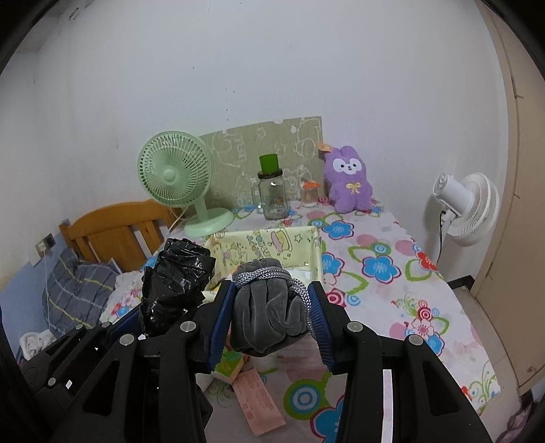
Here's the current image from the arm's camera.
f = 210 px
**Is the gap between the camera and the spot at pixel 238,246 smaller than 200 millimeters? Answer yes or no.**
no

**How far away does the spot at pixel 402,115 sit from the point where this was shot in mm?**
547 millimeters

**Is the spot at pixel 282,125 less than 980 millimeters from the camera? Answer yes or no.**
yes

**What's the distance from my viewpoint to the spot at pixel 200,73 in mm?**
517 millimeters

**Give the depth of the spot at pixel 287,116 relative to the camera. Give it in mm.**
596 millimeters

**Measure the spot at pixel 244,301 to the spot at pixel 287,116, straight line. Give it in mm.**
641 millimeters

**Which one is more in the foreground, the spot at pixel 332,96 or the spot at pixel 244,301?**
the spot at pixel 244,301

